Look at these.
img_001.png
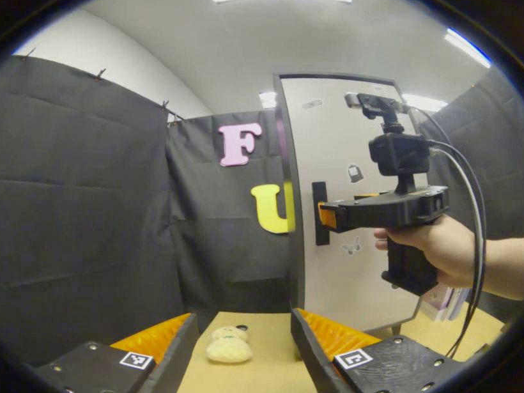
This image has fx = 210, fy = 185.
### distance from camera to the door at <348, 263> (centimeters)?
46.7

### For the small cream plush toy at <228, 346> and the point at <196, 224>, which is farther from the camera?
point at <196, 224>

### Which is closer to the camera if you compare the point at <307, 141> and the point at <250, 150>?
point at <307, 141>

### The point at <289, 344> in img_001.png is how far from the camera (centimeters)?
61.5

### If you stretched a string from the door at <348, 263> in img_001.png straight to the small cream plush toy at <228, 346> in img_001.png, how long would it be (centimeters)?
51.8

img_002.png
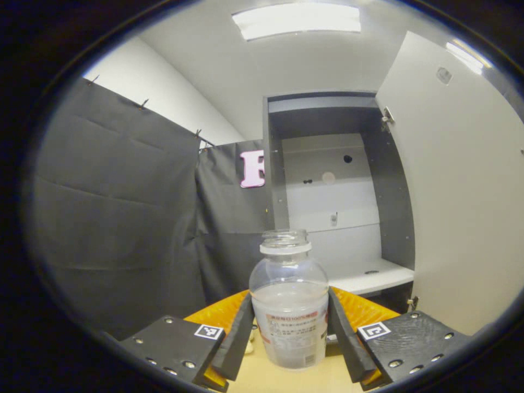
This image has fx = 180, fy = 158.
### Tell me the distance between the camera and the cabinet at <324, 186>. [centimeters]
71.2

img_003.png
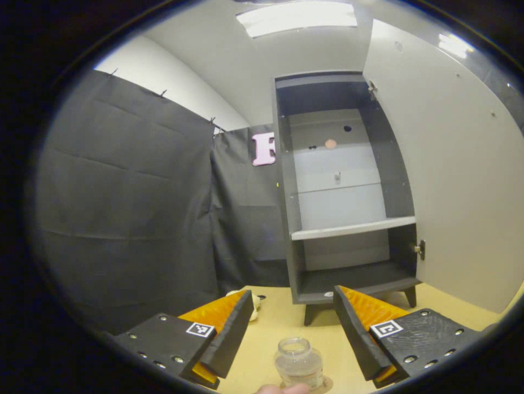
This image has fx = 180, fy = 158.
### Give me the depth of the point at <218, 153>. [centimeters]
147.5

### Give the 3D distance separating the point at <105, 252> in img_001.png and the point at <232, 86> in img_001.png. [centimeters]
283.7

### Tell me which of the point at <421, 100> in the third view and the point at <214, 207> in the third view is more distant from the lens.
point at <214, 207> in the third view

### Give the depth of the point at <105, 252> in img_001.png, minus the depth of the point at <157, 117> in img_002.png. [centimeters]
-32.5

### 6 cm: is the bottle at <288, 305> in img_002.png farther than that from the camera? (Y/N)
Y

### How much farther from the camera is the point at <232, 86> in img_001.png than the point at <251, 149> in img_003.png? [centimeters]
115.3

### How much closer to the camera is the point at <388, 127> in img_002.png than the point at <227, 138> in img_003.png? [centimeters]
113.3

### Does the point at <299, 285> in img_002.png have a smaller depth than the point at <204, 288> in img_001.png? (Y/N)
Y

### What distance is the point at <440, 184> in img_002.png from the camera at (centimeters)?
22.1

